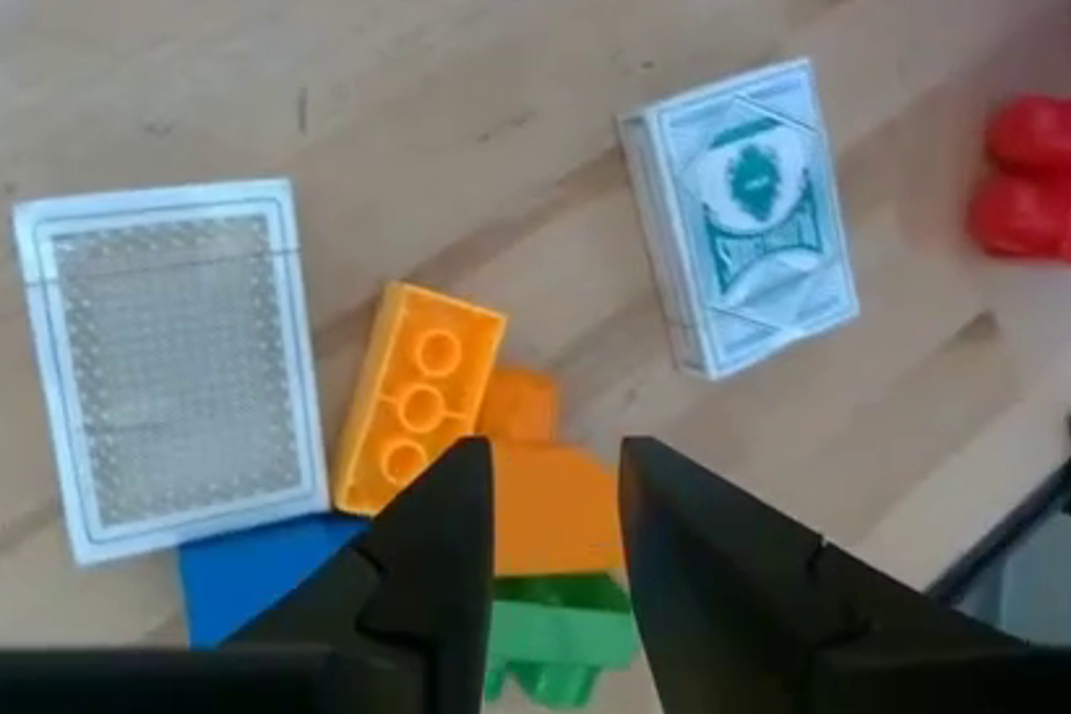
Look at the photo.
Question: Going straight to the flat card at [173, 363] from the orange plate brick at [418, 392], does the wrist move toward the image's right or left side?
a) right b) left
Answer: b

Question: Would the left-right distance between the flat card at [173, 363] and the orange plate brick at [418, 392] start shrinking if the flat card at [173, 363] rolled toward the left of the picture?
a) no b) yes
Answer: a

